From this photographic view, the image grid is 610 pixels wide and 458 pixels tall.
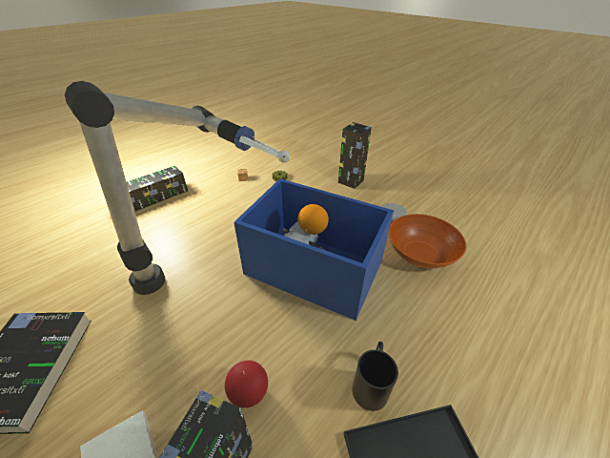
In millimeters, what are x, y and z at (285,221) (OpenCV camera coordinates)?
(-55, -20, 897)

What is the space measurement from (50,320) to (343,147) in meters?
0.878

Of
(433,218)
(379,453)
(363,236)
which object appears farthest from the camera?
(433,218)

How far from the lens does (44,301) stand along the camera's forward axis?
0.732 metres

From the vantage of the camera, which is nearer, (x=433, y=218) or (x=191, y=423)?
(x=191, y=423)

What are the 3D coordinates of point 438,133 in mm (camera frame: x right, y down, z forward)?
(610, -437, 1442)

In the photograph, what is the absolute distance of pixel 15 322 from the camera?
65.4cm

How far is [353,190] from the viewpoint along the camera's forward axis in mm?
1086

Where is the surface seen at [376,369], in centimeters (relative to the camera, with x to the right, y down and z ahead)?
(13.2, 26.2, 58.9)

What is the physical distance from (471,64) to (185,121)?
7.908 ft

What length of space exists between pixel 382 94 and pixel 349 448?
178.3cm

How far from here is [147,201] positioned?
1.000 m

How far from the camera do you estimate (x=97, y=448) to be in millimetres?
496

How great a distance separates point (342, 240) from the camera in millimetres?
839

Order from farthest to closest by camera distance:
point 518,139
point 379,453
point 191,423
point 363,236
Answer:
point 518,139 > point 363,236 > point 379,453 > point 191,423

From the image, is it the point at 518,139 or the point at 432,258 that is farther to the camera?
the point at 518,139

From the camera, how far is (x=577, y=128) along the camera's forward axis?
1490mm

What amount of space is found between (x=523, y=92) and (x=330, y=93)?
3.793 feet

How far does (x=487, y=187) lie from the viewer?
3.622 ft

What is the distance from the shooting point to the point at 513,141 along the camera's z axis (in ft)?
4.523

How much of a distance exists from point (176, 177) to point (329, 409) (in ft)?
2.667

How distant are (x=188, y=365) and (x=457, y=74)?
238.5 centimetres

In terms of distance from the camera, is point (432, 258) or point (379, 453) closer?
point (379, 453)
